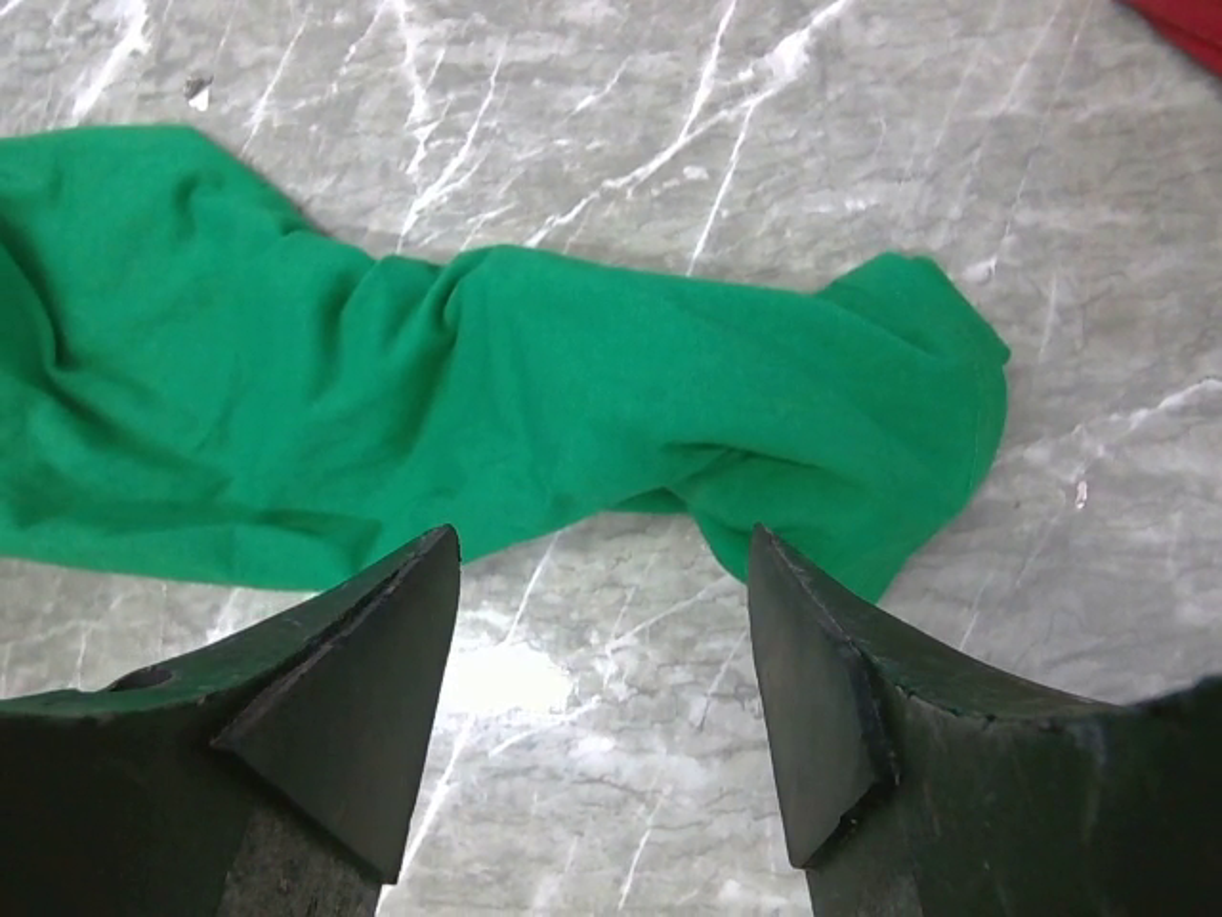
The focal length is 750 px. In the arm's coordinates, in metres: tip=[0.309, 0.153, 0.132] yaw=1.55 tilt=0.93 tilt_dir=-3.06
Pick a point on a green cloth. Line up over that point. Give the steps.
Green cloth: pixel (252, 402)
Going straight down, the gripper lands at: (662, 523)
Error right in the picture ≈ -0.150 m
Error up in the picture ≈ 0.045 m
Picture right, in the arm's axes = (cos(yaw), sin(yaw)) = (cos(1.55), sin(1.55)) = (0.021, 1.000)
Picture up, in the arm's axes = (-sin(yaw), cos(yaw)) = (-1.000, 0.021)
Move = error right × picture right + error up × picture up = -0.150 × (0.021, 1.000) + 0.045 × (-1.000, 0.021) = (-0.048, -0.149) m
Goal = tip + move = (0.309, 0.153) + (-0.048, -0.149) = (0.261, 0.004) m
Length of the move = √((-0.048)² + (-0.149)²) = 0.157 m
Already lined up (within 0.02 m)? 0.157 ≥ 0.02, so no
